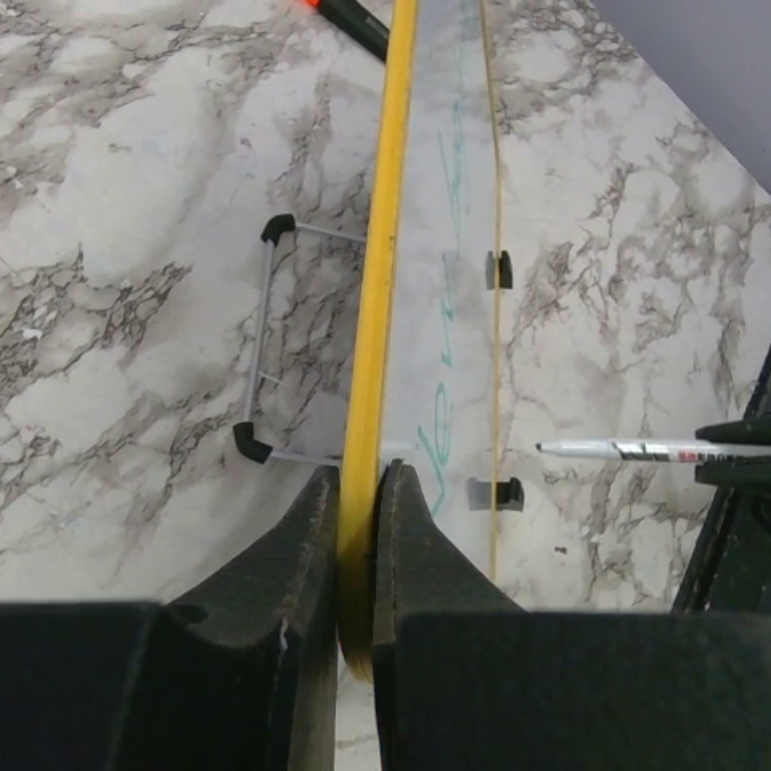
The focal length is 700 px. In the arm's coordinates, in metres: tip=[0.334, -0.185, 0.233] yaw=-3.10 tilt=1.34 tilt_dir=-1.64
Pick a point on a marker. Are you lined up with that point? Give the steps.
Marker: pixel (667, 450)
Going straight down, the gripper lands at: (185, 613)
Error right in the picture: about 0.174 m
Error up in the picture: about 0.059 m
Picture right, in the arm's axes = (cos(yaw), sin(yaw)) = (cos(-3.10), sin(-3.10)) = (-0.999, -0.042)
Picture up, in the arm's axes = (-sin(yaw), cos(yaw)) = (0.042, -0.999)
Move = error right * picture right + error up * picture up = 0.174 * (-0.999, -0.042) + 0.059 * (0.042, -0.999) = (-0.171, -0.066) m
Target = tip + move = (0.334, -0.185) + (-0.171, -0.066) = (0.163, -0.251) m
Length of the move = sqrt((-0.171)^2 + (-0.066)^2) = 0.183 m
Lined up (within 0.02 m)? 0.183 >= 0.02, so no
